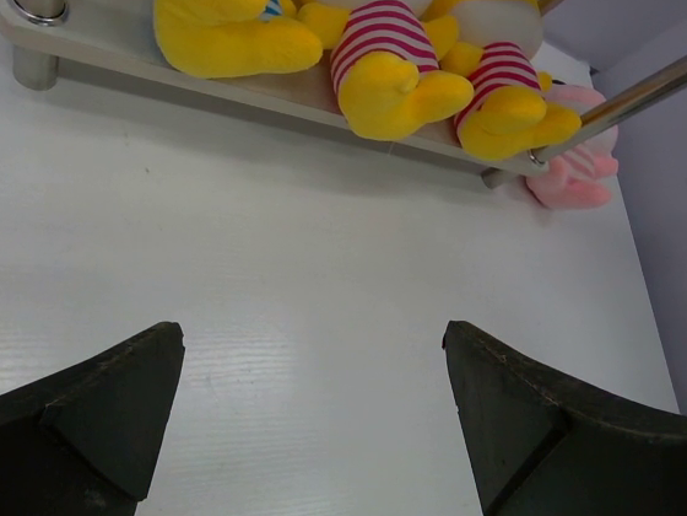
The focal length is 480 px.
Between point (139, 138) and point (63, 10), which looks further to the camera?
point (139, 138)

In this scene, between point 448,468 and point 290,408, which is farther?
point 448,468

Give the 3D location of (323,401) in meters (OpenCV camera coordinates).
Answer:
(-0.016, 0.110, 0.364)

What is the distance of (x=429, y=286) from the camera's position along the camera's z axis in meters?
0.47

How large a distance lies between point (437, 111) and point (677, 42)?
2.195 feet

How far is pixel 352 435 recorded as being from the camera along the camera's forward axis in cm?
36.9

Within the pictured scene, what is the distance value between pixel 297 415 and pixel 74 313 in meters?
0.17

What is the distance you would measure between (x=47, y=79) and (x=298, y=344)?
250 mm

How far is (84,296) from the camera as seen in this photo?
0.963 feet

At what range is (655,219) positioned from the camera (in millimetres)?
762

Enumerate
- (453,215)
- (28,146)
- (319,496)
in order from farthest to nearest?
(453,215), (319,496), (28,146)

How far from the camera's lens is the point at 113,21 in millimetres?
291

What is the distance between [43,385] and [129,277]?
0.24 m

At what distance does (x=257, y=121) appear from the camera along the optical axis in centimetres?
41.2

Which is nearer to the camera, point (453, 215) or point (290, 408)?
point (290, 408)

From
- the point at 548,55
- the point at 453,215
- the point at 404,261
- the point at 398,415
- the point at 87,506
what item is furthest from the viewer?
the point at 548,55

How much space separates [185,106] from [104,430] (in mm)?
329

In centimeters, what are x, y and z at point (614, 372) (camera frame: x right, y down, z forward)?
(34.2, 14.5, 60.5)

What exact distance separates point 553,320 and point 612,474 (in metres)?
0.55

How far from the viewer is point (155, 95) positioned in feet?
1.20

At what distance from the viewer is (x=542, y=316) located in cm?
55.6

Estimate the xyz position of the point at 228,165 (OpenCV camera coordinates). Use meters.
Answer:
(-0.091, -0.073, 0.383)

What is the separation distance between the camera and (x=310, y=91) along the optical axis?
1.196ft
